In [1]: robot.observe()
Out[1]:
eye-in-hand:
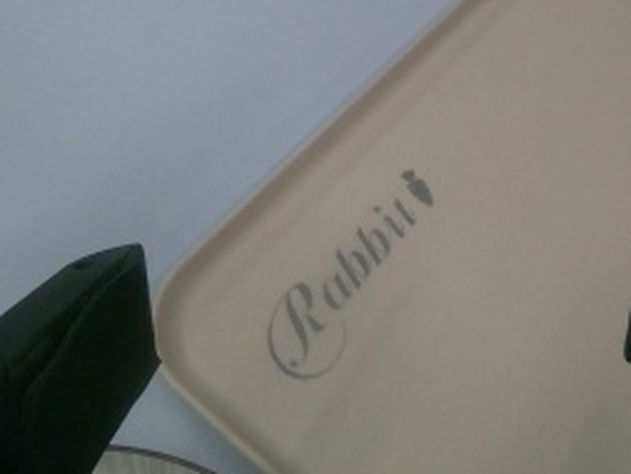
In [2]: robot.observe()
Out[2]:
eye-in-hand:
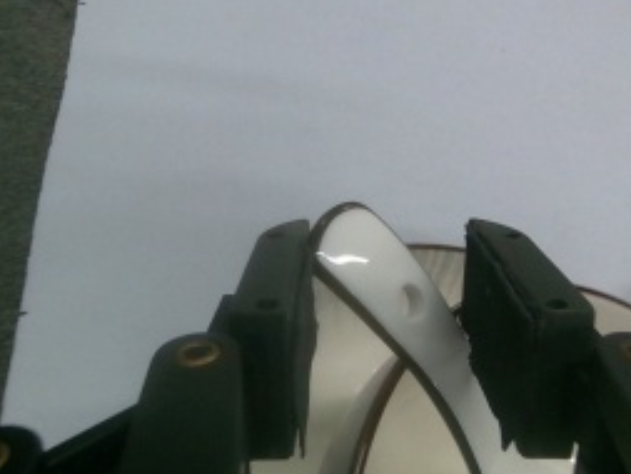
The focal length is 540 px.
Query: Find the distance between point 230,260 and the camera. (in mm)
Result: 185 mm
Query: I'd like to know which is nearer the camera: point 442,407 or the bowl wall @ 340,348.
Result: point 442,407
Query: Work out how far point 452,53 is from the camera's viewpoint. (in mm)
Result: 272 mm
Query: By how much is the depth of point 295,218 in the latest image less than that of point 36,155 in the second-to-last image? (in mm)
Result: 55 mm
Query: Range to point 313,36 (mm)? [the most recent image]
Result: 246 mm
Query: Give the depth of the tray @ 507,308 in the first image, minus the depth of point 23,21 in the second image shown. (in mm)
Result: -791 mm
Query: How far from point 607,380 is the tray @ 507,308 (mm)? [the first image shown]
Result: 43 mm
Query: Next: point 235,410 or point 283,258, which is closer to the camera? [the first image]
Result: point 235,410
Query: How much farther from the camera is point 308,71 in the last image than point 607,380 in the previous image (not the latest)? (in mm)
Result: 44 mm
